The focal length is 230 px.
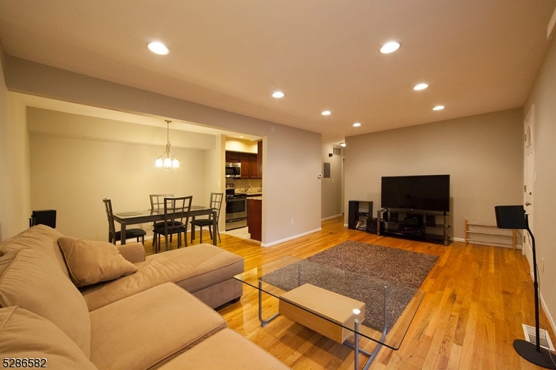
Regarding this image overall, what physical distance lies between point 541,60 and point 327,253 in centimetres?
350

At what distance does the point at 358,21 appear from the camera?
1679mm

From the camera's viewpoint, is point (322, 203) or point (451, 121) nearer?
point (451, 121)

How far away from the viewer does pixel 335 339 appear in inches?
63.6

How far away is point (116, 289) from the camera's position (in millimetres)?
1688

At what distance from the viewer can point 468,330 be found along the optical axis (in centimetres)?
197

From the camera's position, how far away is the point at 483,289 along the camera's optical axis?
2.67m

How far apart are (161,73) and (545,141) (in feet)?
13.2

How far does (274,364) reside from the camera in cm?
105

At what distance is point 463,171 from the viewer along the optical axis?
464 centimetres

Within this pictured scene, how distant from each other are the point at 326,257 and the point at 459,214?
3.14 m

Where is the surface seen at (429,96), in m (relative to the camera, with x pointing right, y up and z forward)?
(2.16, 1.27, 3.26)

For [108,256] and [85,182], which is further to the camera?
[85,182]

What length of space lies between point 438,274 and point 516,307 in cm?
84

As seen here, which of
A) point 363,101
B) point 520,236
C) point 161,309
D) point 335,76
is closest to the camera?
point 161,309

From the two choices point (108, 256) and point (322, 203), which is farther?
point (322, 203)

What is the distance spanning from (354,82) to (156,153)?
4.54 metres

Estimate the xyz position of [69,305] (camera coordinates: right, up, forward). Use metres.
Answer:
(-1.02, -0.59, 1.11)

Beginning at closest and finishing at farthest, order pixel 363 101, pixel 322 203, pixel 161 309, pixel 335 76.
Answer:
pixel 161 309
pixel 335 76
pixel 363 101
pixel 322 203

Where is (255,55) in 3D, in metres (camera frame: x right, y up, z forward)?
(-0.21, 1.22, 2.15)

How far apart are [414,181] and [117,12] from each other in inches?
212

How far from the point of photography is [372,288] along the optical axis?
7.07 feet

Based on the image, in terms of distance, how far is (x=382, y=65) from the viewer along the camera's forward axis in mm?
2342
